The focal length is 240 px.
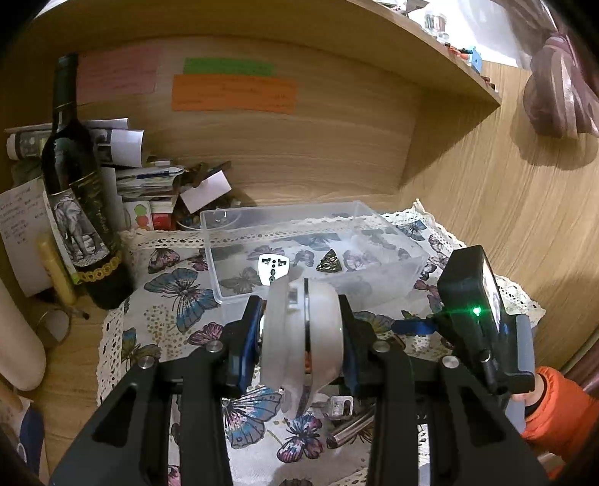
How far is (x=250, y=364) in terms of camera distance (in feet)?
0.254

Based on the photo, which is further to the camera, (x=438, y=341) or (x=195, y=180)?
(x=195, y=180)

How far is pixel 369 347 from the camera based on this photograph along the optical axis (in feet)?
0.250

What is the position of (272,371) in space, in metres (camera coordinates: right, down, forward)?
(-0.010, 0.049, 0.080)

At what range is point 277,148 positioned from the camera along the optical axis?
0.397 m

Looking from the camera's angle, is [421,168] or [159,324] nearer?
[159,324]

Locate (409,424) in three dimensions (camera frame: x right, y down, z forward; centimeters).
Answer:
(2.7, 4.5, 4.0)

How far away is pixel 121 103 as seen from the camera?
0.235 m

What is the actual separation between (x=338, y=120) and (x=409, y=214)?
0.890 ft

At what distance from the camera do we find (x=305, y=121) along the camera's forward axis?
38.6 cm

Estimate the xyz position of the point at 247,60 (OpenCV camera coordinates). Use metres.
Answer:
(-0.083, -0.292, 0.284)

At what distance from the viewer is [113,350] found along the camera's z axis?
166 mm

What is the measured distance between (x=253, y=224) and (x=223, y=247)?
0.187 ft

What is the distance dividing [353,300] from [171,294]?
0.698ft

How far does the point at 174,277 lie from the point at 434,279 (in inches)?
15.79

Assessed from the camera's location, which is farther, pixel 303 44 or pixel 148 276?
pixel 303 44

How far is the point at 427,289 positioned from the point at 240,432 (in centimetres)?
31.8

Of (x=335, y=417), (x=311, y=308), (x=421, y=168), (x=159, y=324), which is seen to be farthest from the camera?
(x=421, y=168)

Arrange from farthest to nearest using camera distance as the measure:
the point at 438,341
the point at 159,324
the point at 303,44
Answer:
the point at 303,44, the point at 438,341, the point at 159,324

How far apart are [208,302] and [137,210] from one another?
0.490 ft

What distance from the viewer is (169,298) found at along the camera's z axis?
23.8 cm

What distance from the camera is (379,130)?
452 mm

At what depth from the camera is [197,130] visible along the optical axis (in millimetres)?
321
